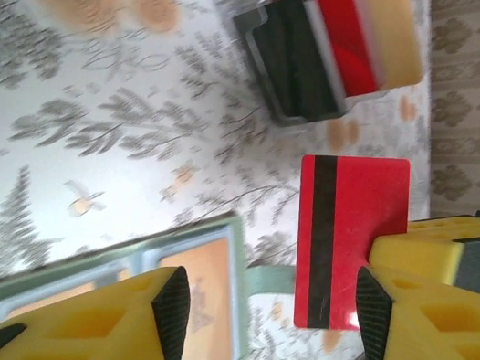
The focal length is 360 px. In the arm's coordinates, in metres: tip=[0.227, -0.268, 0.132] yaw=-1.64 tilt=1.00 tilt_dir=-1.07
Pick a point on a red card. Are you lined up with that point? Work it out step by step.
Red card: pixel (352, 197)
Going straight down, the gripper lands at: (72, 231)
Offset right in the image ≈ 0.087 m
Offset up in the image ≈ 0.013 m
Image right, in the arm's axes = (cos(yaw), sin(yaw)) = (cos(-1.64), sin(-1.64)) = (-0.069, -0.998)
Image up, in the arm's axes = (-sin(yaw), cos(yaw)) = (0.998, -0.069)
Move = offset right × image right + offset up × image up = 0.087 × (-0.069, -0.998) + 0.013 × (0.998, -0.069) = (0.007, -0.088) m
Goal = tip + move = (0.227, -0.268) + (0.007, -0.088) = (0.234, -0.356) m
Distance to move = √(0.007² + (-0.088)²) = 0.088 m
Lined up (within 0.02 m)? 0.088 ≥ 0.02, so no
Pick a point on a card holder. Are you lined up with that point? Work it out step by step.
Card holder: pixel (284, 35)
Going straight down, the gripper lands at: (72, 231)
Offset right in the image ≈ 0.117 m
Offset up in the image ≈ 0.114 m
Image right, in the arm's axes = (cos(yaw), sin(yaw)) = (cos(-1.64), sin(-1.64)) = (-0.069, -0.998)
Image up, in the arm's axes = (-sin(yaw), cos(yaw)) = (0.998, -0.069)
Move = offset right × image right + offset up × image up = 0.117 × (-0.069, -0.998) + 0.114 × (0.998, -0.069) = (0.106, -0.125) m
Goal = tip + move = (0.227, -0.268) + (0.106, -0.125) = (0.333, -0.393) m
Distance to move = √(0.106² + (-0.125)²) = 0.164 m
Lined up (within 0.02 m)? 0.164 ≥ 0.02, so no
